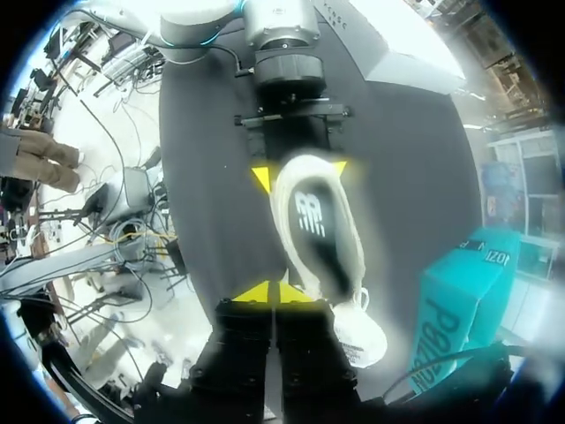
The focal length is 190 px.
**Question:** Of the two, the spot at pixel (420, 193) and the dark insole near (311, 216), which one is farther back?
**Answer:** spot at pixel (420, 193)

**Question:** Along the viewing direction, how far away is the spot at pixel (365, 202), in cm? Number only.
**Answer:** 26.5

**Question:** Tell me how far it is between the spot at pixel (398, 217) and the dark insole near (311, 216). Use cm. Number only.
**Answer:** 16.9

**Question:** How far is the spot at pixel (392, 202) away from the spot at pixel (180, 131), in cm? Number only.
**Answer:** 37.0

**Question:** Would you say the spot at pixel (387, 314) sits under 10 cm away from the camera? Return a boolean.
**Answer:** false

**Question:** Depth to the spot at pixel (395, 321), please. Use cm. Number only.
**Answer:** 27.8

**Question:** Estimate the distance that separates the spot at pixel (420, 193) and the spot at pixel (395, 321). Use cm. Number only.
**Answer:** 25.9

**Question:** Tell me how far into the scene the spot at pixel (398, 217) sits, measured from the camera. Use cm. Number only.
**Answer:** 26.6

